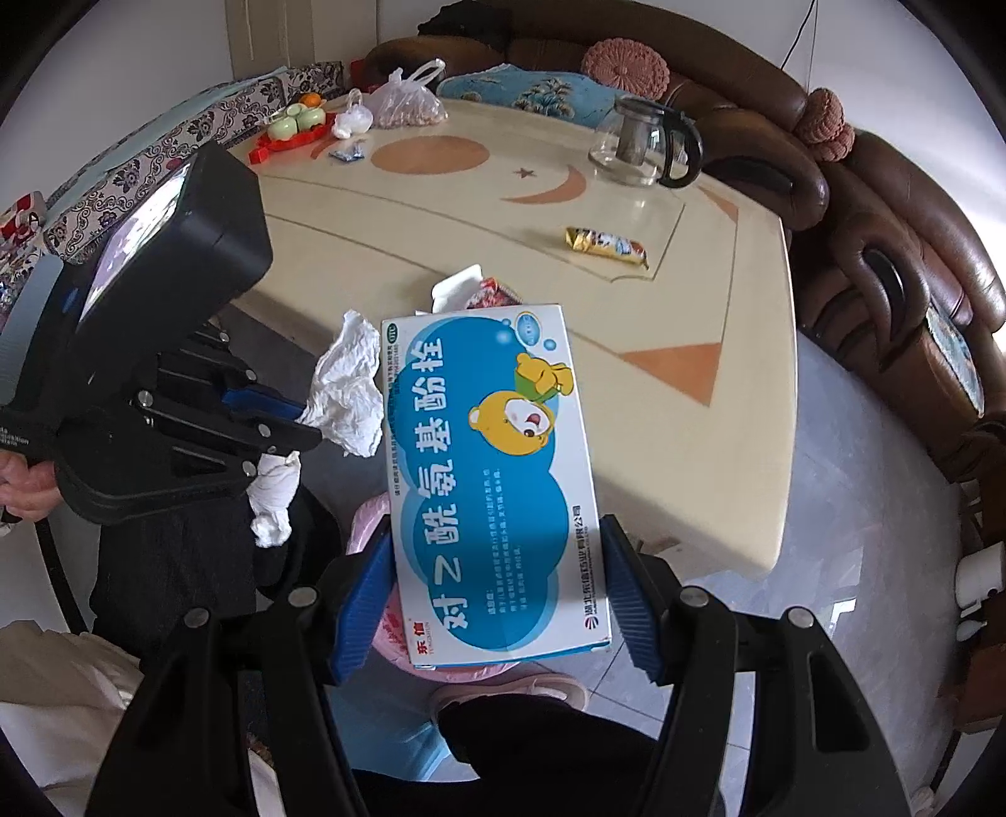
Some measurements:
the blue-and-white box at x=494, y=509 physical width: 5.7 cm
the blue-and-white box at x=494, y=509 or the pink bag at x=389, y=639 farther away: the pink bag
